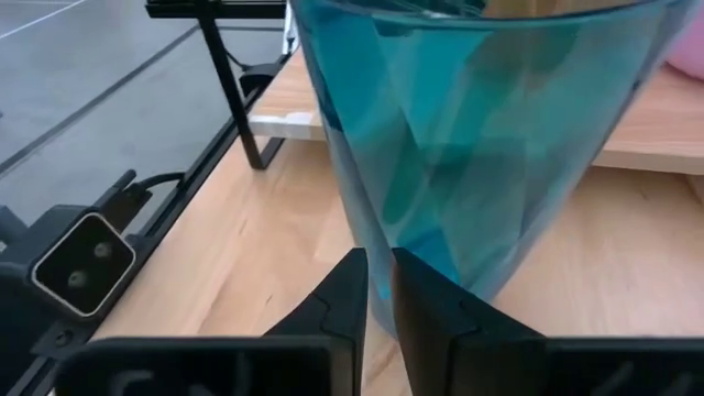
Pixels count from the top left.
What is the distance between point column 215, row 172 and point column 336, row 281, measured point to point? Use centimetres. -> 21.8 cm
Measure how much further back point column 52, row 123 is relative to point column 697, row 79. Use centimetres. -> 157.6 cm
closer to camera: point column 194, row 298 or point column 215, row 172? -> Point column 194, row 298
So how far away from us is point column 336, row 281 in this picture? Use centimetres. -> 8.0 cm
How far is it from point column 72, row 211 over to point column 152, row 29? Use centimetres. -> 311.5 cm
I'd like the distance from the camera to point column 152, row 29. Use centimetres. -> 267.0 cm
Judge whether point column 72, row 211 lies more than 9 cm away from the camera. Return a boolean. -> True
